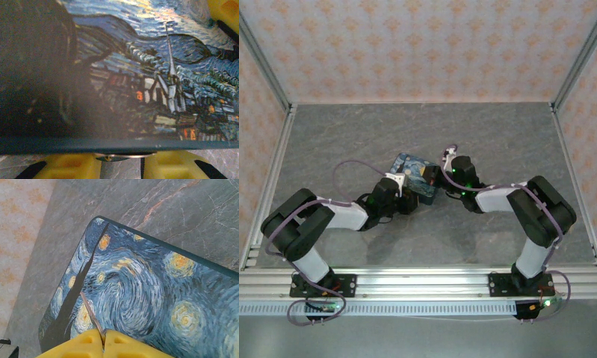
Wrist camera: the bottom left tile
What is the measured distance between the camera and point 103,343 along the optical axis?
0.259 ft

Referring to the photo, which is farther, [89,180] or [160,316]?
[89,180]

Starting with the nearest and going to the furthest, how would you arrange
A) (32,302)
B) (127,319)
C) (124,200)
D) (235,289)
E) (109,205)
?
1. (235,289)
2. (127,319)
3. (124,200)
4. (109,205)
5. (32,302)

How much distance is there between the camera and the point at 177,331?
0.087 meters

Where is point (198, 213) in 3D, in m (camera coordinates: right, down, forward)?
(0.072, -0.050, 0.188)

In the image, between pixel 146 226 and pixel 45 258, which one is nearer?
pixel 146 226

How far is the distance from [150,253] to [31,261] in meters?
0.520

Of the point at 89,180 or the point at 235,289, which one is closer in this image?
the point at 235,289

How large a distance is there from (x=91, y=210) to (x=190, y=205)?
206 millimetres

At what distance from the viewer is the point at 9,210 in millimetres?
608

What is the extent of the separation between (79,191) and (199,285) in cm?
41.1

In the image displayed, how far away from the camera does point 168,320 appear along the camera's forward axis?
9.2cm

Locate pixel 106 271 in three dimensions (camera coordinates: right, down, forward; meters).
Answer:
(-0.008, 0.002, 0.133)

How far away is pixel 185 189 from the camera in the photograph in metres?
0.210

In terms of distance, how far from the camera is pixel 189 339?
83 millimetres

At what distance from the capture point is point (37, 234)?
66.6 cm

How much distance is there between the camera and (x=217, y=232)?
0.168m

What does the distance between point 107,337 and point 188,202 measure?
166 mm

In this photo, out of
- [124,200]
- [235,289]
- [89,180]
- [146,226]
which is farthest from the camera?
[89,180]

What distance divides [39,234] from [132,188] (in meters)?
0.389

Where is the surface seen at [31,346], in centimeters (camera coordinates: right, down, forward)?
(-16.7, 14.8, 37.5)

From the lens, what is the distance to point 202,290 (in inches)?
3.33
